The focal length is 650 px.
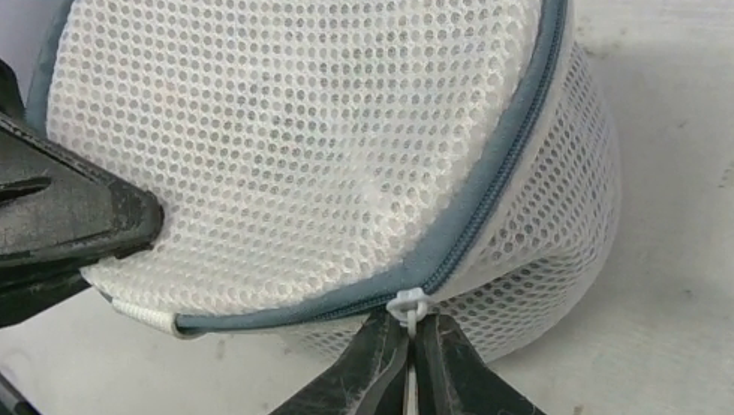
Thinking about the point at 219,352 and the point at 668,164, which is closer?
the point at 668,164

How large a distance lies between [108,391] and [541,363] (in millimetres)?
314

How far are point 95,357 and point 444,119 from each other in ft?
1.283

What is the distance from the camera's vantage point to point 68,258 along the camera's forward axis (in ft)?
0.603

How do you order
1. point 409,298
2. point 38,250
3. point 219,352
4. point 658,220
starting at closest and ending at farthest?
point 409,298
point 38,250
point 658,220
point 219,352

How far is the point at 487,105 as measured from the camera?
147mm

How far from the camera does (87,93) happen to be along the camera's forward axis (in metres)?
0.205

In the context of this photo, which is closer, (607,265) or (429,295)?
(429,295)

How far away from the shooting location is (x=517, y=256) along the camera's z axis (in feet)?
0.536

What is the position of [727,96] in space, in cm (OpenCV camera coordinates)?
(13.1, -4.0, 22.7)

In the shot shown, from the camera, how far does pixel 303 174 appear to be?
17.2cm

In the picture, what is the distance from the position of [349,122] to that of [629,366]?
13.5 centimetres

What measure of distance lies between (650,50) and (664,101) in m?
0.024

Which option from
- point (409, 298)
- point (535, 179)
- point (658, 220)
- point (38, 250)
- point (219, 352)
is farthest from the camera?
point (219, 352)

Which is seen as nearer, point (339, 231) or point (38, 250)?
point (339, 231)

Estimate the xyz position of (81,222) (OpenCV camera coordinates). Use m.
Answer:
(-0.078, 0.004, 0.185)

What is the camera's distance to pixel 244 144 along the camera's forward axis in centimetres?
18.5

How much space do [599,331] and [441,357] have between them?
145 millimetres

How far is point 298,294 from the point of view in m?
0.152

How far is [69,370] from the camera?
0.481 m

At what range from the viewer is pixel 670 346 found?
214mm

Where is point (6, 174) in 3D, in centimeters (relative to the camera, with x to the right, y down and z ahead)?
(-10.2, -0.9, 19.4)

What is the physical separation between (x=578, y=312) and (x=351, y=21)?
13.8 cm
